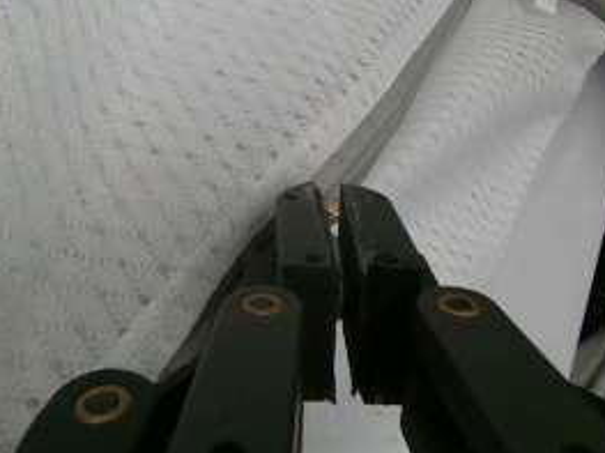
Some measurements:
Need the closer of pixel (194, 1) and pixel (550, 339) to the camera.
Pixel (194, 1).
Measured from the camera, is pixel (37, 44) farther than pixel (550, 42)?
Nope.
Which is at a greater distance from the camera, pixel (265, 348) or pixel (238, 67)?
Pixel (238, 67).
So is pixel (192, 277) further from the camera than 48 mm, would you say?
Yep.
Pixel (194, 1) from pixel (238, 67), distance?
Approx. 20 mm.
